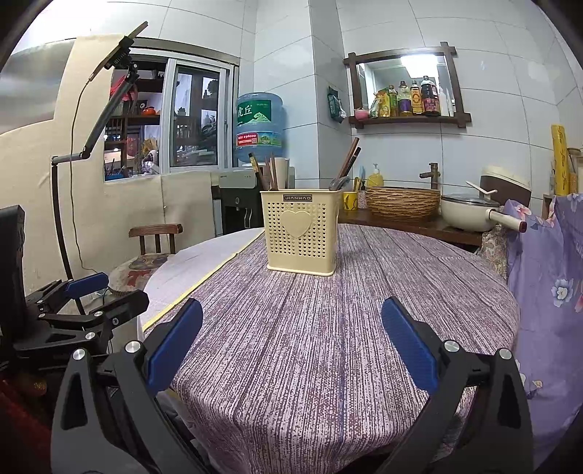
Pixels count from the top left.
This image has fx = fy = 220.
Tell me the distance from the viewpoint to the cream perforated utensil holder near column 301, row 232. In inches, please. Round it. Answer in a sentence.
The cream perforated utensil holder near column 301, row 232 lies at roughly 16 inches from the camera.

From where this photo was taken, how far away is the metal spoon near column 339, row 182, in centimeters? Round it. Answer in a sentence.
The z-distance from the camera to the metal spoon near column 339, row 182 is 40 centimeters.

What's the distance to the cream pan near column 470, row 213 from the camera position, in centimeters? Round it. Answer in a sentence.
From the viewpoint of this photo, the cream pan near column 470, row 213 is 63 centimeters away.

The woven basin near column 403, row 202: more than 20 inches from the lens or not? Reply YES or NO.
YES

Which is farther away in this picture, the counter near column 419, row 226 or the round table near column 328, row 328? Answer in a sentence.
Between the counter near column 419, row 226 and the round table near column 328, row 328, the more distant from the lens is the counter.

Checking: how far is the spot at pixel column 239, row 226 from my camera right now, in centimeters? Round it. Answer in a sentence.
The spot at pixel column 239, row 226 lies at roughly 120 centimeters from the camera.

